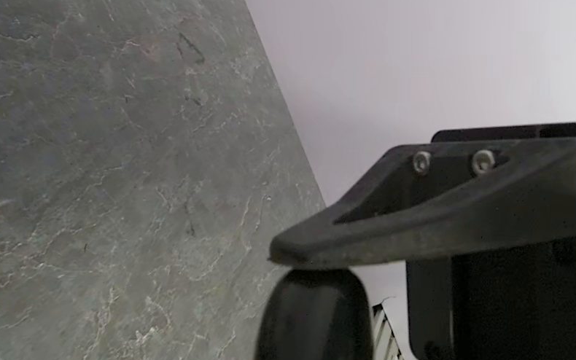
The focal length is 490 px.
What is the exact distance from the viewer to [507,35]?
68.4 cm

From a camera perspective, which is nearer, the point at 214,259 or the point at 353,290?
the point at 353,290

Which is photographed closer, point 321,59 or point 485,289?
point 485,289

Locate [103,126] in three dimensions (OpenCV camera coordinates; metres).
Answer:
(-0.135, -0.038, 0.376)

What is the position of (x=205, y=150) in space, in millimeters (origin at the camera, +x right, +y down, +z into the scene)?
(-78, -29, 494)

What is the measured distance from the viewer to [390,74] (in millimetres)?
748

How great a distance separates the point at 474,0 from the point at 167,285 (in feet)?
1.900

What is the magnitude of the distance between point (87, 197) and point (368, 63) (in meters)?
0.526

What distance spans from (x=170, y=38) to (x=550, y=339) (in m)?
0.456

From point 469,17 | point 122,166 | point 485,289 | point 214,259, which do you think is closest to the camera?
point 485,289

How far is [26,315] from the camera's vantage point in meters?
0.273

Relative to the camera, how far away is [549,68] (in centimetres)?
67.1

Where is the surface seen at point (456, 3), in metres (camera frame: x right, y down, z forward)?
(0.252, -0.247, 0.703)

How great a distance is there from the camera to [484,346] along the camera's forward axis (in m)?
0.154

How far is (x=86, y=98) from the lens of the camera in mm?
369

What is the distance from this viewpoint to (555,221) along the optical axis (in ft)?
0.357

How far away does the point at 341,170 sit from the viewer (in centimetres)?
79.3

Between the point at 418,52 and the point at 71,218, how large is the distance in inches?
22.36

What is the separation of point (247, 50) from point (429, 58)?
0.274m

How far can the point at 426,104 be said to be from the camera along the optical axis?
736mm

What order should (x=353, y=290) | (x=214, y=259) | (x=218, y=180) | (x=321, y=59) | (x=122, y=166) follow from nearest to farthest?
(x=353, y=290), (x=122, y=166), (x=214, y=259), (x=218, y=180), (x=321, y=59)

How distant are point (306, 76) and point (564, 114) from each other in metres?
0.391

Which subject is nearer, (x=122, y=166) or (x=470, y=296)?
(x=470, y=296)
